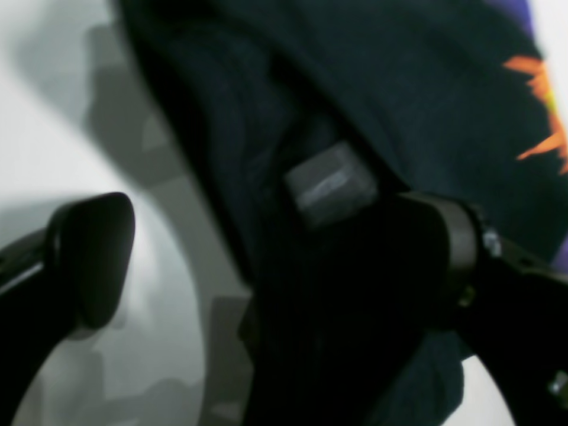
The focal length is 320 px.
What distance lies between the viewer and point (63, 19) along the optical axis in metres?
0.110

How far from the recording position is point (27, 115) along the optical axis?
4.07 inches

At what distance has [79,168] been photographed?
0.356 feet

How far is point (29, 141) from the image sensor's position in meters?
0.103

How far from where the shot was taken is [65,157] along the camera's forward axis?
0.351 feet

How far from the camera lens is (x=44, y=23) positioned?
0.108 metres

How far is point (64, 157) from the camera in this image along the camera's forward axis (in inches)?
4.21

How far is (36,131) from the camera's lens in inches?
4.11
